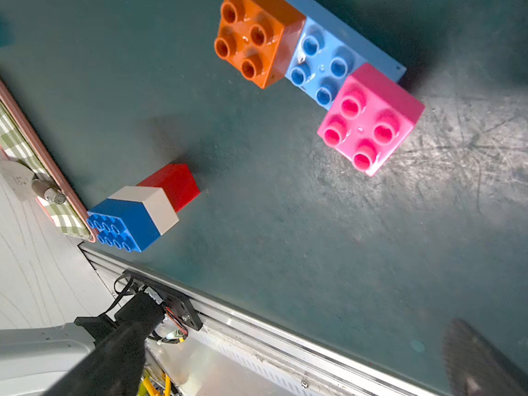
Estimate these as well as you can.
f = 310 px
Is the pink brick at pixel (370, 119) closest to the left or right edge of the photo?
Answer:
Right.
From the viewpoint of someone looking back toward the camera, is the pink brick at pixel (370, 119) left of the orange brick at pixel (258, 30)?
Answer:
Yes.
